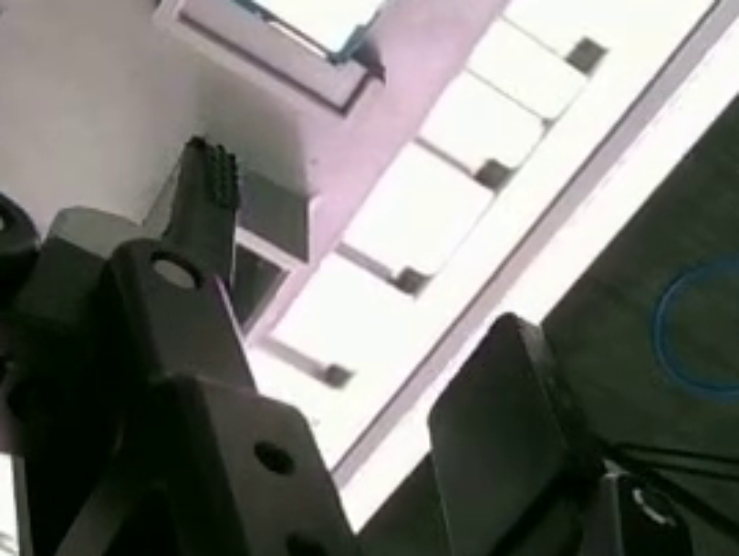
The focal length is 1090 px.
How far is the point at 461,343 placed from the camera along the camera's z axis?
33.9 centimetres

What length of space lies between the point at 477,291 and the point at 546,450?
0.635 ft

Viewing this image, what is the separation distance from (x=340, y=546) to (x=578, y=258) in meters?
0.248

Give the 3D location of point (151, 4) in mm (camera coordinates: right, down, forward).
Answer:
(-55, -69, 276)

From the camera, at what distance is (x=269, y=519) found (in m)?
0.082

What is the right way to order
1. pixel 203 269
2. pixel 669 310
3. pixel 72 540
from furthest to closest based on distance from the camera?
1. pixel 669 310
2. pixel 203 269
3. pixel 72 540

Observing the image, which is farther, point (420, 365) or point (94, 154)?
point (420, 365)

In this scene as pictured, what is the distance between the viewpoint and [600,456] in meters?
0.138

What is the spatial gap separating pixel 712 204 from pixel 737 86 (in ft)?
3.355

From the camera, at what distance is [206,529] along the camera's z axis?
0.081 m

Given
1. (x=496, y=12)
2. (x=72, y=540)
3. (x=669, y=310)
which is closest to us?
(x=72, y=540)

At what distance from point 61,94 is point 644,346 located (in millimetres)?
1174

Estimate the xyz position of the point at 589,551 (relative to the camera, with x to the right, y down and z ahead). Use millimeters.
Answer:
(24, 30, 121)

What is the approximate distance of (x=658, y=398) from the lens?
1411 mm

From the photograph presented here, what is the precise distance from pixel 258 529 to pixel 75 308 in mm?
40

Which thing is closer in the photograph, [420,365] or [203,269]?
[203,269]

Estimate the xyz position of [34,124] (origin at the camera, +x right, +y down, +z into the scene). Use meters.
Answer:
(-0.090, -0.041, 0.288)

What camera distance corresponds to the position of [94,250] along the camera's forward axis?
122 mm

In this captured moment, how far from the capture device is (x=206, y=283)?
11.7 cm

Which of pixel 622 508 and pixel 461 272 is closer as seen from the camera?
pixel 622 508

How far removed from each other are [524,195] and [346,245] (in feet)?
0.172

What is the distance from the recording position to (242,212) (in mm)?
274

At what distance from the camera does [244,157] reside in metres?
0.296
